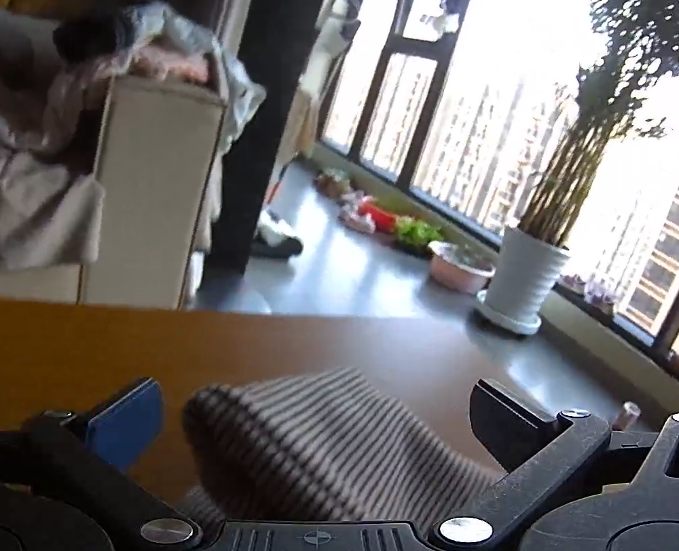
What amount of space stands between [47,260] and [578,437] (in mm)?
973

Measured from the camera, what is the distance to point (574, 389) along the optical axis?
1.712 m

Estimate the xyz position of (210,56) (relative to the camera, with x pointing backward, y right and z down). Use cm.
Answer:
(-96.3, -26.5, -45.6)

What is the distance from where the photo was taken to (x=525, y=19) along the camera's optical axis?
7.913 ft

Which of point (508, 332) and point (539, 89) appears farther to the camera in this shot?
point (539, 89)

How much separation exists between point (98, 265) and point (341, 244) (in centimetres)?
165.5

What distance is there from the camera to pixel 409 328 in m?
0.526

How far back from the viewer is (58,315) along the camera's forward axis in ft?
1.124

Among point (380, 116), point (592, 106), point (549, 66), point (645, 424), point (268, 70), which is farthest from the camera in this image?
point (380, 116)

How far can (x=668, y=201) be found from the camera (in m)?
1.770

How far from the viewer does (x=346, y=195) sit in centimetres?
327.0

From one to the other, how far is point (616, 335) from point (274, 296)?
1.421m

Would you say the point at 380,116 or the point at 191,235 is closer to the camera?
the point at 191,235

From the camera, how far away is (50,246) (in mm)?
841

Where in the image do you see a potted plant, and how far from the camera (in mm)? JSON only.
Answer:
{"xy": [531, 281], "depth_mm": 1948}

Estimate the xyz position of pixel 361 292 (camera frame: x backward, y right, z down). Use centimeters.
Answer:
(-202.6, 8.8, 6.6)

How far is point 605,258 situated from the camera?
6.695ft

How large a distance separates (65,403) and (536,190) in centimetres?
207.0
